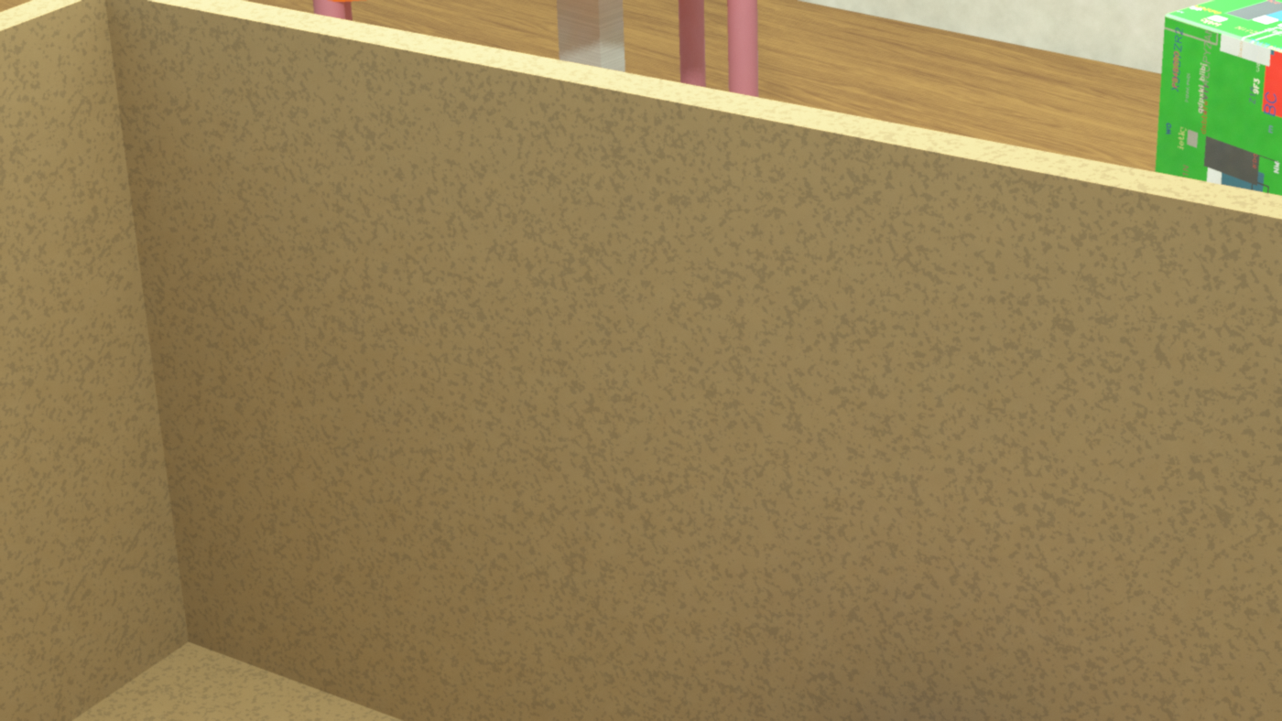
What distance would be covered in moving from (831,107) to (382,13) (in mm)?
772

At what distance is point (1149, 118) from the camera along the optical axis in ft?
10.25

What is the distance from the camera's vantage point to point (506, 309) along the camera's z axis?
664 millimetres

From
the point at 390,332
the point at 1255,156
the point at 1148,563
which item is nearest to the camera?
the point at 1148,563

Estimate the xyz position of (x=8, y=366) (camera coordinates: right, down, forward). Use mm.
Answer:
(-179, 2, 704)

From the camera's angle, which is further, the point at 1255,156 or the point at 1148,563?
the point at 1255,156

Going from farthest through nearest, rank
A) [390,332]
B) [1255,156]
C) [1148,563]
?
[1255,156]
[390,332]
[1148,563]

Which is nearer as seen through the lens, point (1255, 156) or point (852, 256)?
point (852, 256)

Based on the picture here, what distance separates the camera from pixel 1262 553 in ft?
1.84

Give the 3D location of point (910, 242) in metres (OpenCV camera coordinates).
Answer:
(0.063, -0.028, 0.583)

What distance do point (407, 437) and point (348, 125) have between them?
0.09 meters

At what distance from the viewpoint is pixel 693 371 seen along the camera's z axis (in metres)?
0.64

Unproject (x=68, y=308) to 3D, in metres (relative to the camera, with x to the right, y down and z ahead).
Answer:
(-0.166, -0.015, 0.719)

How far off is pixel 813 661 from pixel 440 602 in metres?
0.13

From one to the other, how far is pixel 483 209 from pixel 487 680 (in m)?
0.15

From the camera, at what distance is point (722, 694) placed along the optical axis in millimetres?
674

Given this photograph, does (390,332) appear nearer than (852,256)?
No

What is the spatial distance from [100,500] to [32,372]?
0.177ft

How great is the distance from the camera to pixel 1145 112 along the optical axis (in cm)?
314.3

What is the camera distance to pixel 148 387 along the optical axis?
0.76 meters

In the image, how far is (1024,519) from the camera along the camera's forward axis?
1.954 ft

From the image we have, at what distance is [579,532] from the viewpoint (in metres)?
0.68

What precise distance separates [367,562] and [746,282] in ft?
0.59
